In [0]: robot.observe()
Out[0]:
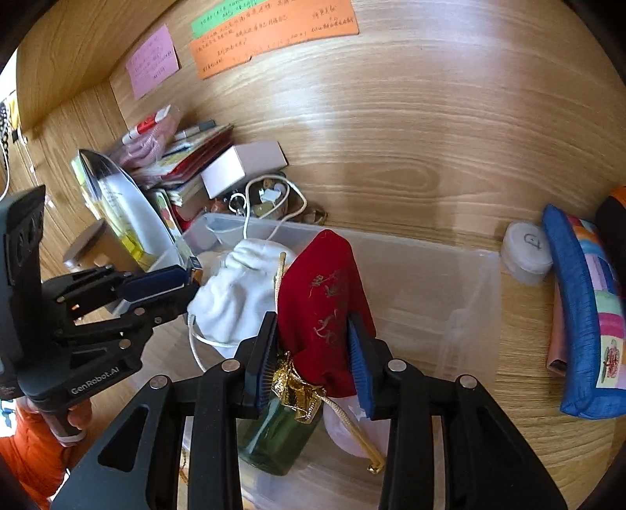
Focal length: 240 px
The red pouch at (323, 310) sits 10 cm from the camera.
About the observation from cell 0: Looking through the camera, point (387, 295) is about 18 cm away.
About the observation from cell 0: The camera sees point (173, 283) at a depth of 16 cm.
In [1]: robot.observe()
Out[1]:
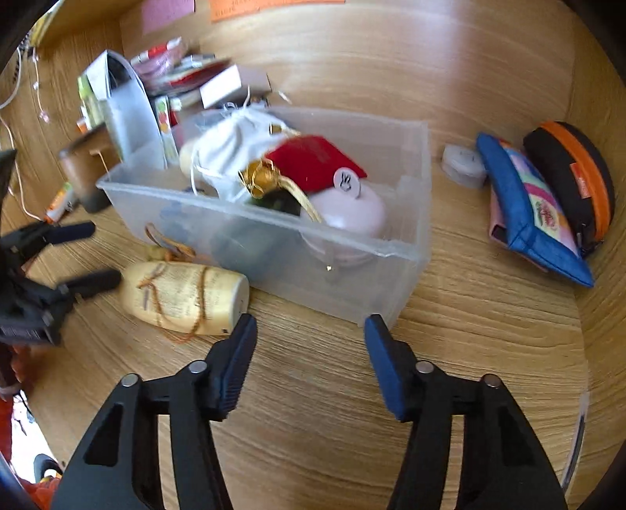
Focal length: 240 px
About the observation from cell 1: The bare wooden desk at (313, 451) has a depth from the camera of 10 cm.
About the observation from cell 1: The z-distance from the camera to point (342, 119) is 19 cm.
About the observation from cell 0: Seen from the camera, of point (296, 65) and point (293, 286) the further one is point (296, 65).
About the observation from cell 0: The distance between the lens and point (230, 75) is 21 cm.
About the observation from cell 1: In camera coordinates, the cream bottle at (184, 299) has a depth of 13 cm.
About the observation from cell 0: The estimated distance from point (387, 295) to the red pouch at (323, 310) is 9 cm.
